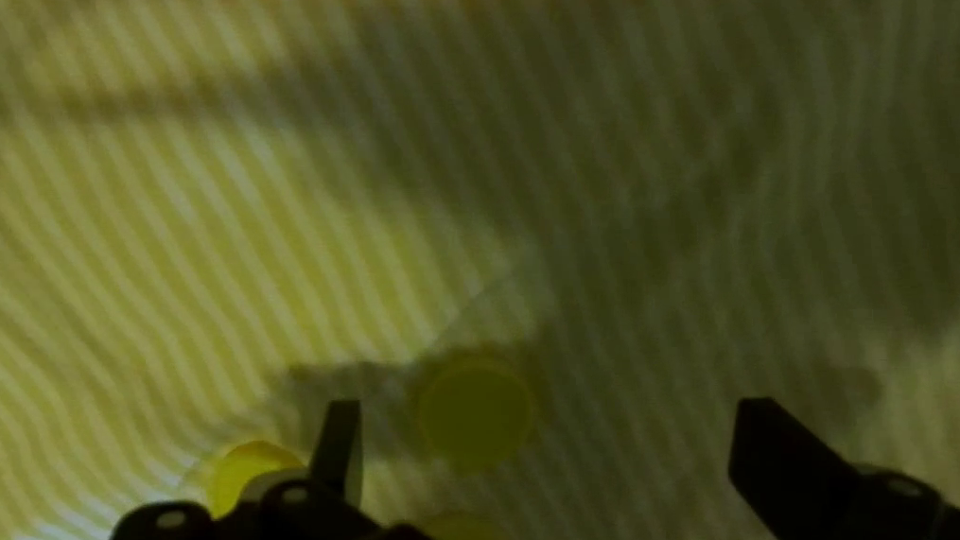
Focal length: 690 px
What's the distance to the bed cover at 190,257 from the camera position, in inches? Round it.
About 7 in.
